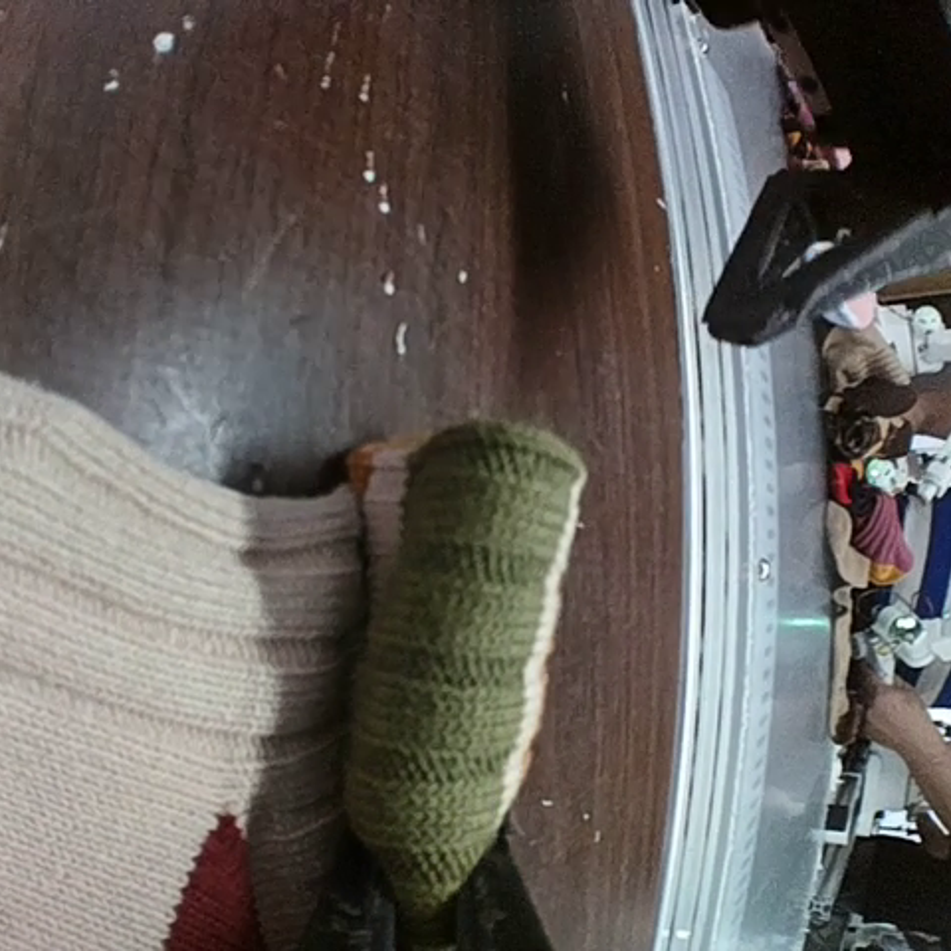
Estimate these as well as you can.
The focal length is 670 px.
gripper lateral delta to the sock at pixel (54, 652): left by 3.9 cm
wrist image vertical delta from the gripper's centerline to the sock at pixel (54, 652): up by 4.6 cm
